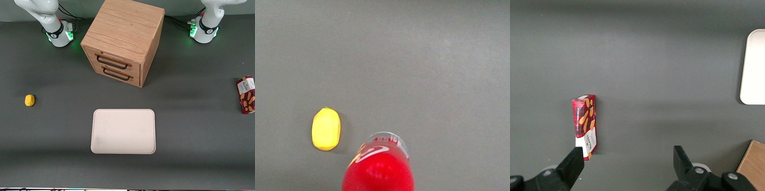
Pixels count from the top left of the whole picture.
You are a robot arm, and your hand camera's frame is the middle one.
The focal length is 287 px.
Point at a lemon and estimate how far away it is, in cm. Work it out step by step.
Pixel: (325, 129)
Endpoints: (326, 107), (326, 151)
Span in the image = 151 − 107 = 44 px
Physical span ≈ 8.2 cm
Distance from the camera = focal length × physical span ÷ span in the image = 287 × 8.2 ÷ 44 = 53.5 cm
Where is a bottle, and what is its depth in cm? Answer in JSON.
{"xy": [376, 177], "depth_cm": 16.9}
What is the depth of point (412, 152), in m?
0.564
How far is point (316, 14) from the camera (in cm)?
55.0
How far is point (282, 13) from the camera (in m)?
0.550
